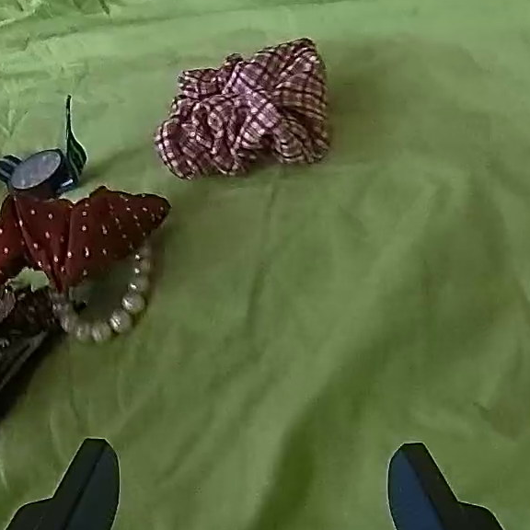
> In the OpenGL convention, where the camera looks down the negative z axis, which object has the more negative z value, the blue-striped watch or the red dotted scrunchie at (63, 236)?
The blue-striped watch.
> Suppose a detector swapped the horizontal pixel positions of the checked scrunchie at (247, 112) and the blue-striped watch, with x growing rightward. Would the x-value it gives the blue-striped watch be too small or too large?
Too large.
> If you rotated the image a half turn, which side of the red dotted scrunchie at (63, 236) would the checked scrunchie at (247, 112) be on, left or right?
Left.
